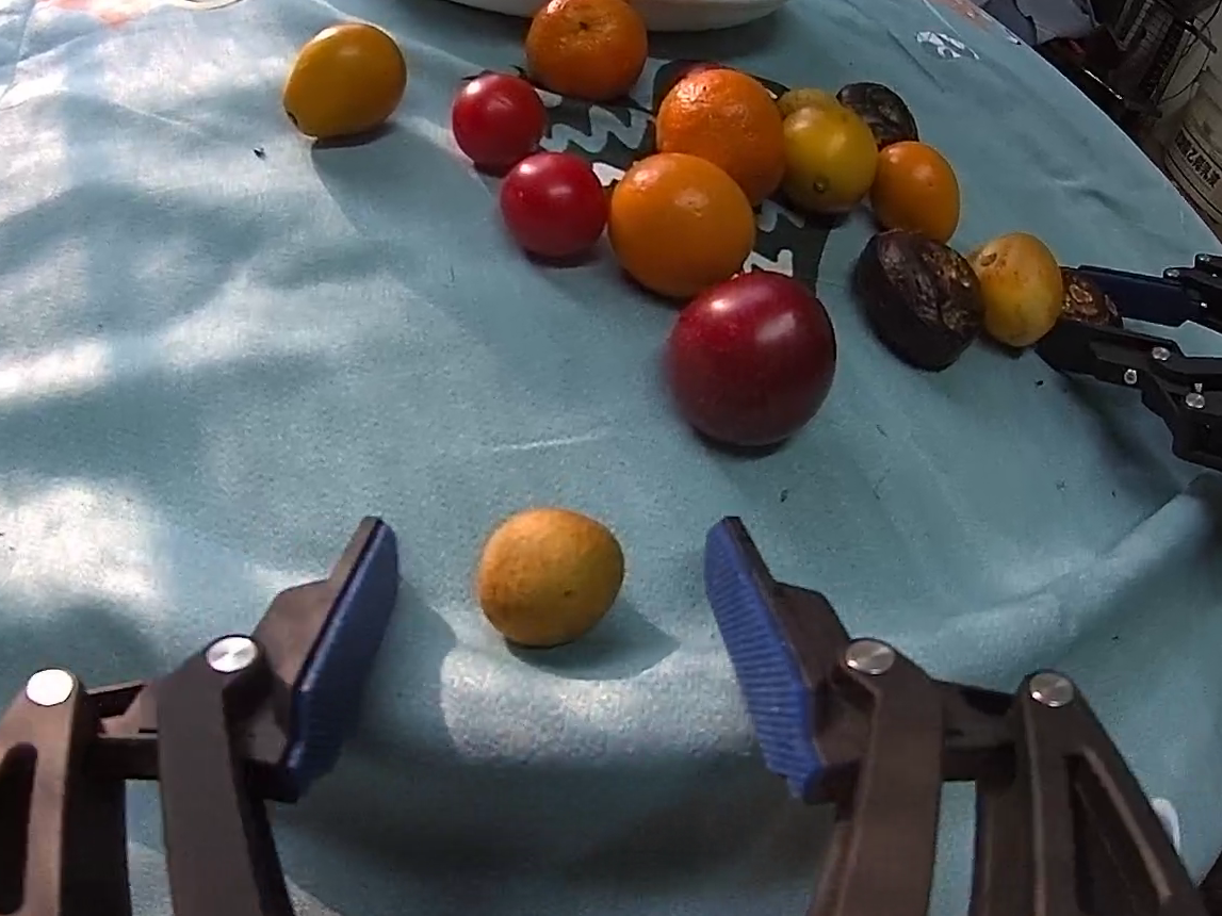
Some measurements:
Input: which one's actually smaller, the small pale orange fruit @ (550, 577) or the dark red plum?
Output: the small pale orange fruit
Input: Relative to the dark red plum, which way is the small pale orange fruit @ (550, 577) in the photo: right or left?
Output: left
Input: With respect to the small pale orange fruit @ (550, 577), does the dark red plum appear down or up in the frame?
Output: up
